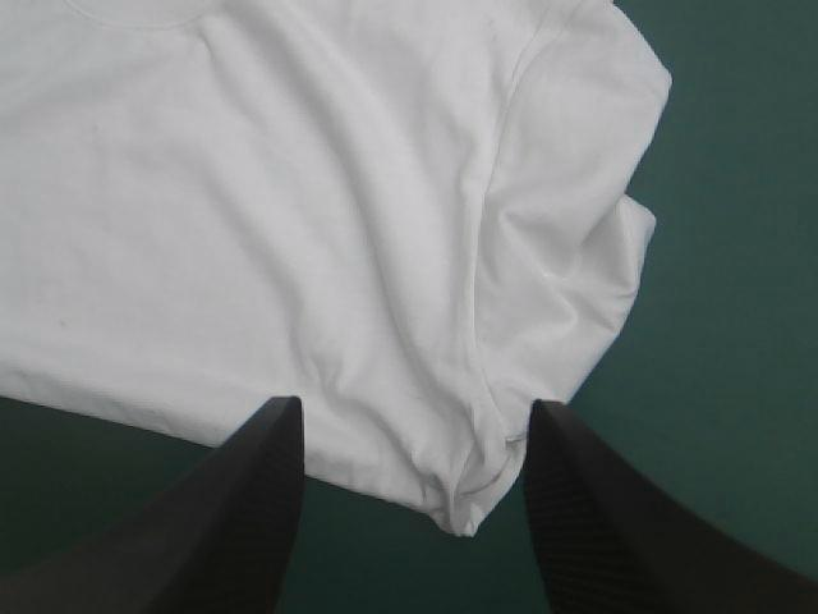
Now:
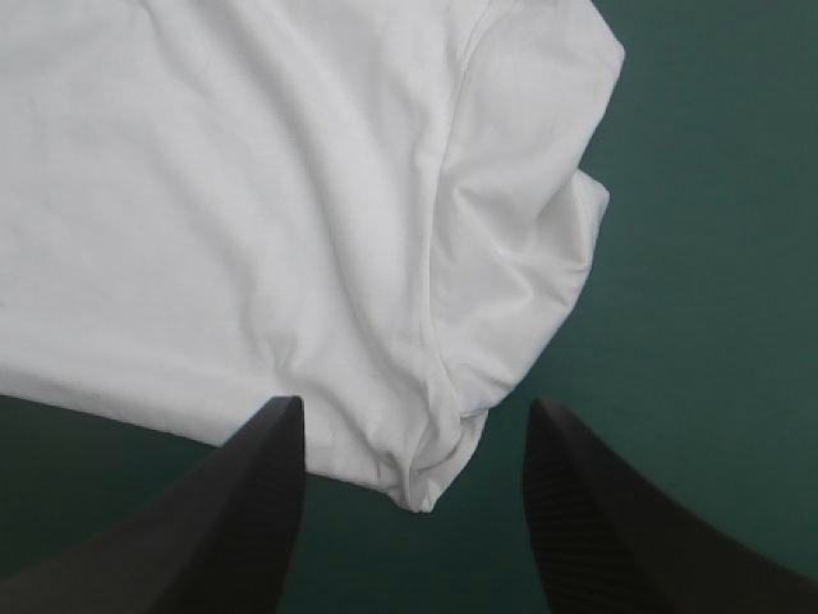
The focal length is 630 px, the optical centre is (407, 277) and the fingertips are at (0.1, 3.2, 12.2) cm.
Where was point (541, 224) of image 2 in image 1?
[586, 248]
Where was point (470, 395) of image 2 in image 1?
[516, 419]
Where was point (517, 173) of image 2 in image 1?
[562, 198]
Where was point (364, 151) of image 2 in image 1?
[411, 177]
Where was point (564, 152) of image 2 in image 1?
[610, 178]
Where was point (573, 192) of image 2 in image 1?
[619, 217]
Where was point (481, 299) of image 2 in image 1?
[525, 323]
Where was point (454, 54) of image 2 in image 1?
[500, 82]
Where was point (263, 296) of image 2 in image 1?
[311, 316]
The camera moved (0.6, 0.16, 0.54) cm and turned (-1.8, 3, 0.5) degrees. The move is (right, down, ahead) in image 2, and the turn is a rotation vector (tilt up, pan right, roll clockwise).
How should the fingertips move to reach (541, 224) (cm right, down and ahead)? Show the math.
Match in image 1: (586, 248)
Lens distortion: small
With the camera's turn undone = (586, 248) rotated by (1.8, -3, -0.5) degrees = (551, 227)
Parallax in x = 551 − 541 = 10 px
Pixels from centre = 551 − 407 = 144 px
Depth = (focal length × move right − pixels from centre × move ahead) ÷ parallax = (630 × 0.6 − 144 × 0.54) ÷ 10 = (378 − 77.76) ÷ 10 = 300.24 ÷ 10 = 30.0 cm
Right of the camera = (x − centre x) × depth ÷ focal length = (541 − 407) × 30.0 ÷ 630 = 6.4 cm
Down from the camera = (y − centre y) × depth ÷ focal length = (224 − 277) × 30.0 ÷ 630 = -2.5 cm
From the fingertips = (right, down, depth) − fingertips = (6.4, -2.5, 30.0) − (0.1, 3.2, 12.2) = (6.3, -5.7, 17.8) cm
Would the fingertips close on that exact spot? no
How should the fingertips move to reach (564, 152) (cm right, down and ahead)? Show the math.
Match in image 1: (610, 178)
Lens distortion: small
With the camera's turn undone = (610, 178) rotated by (1.8, -3, -0.5) degrees = (574, 158)
Parallax in x = 574 − 564 = 10 px
Pixels from centre = 574 − 407 = 167 px
Depth = (focal length × move right − pixels from centre × move ahead) ÷ parallax = (630 × 0.6 − 167 × 0.54) ÷ 10 = (378 − 90.18) ÷ 10 = 287.82 ÷ 10 = 28.8 cm
Right of the camera = (x − centre x) × depth ÷ focal length = (564 − 407) × 28.8 ÷ 630 = 7.2 cm
Down from the camera = (y − centre y) × depth ÷ focal length = (152 − 277) × 28.8 ÷ 630 = -5.7 cm
From the fingertips = (right, down, depth) − fingertips = (7.2, -5.7, 28.8) − (0.1, 3.2, 12.2) = (7.1, -8.9, 16.6) cm
Would the fingertips close on that exact spot? no
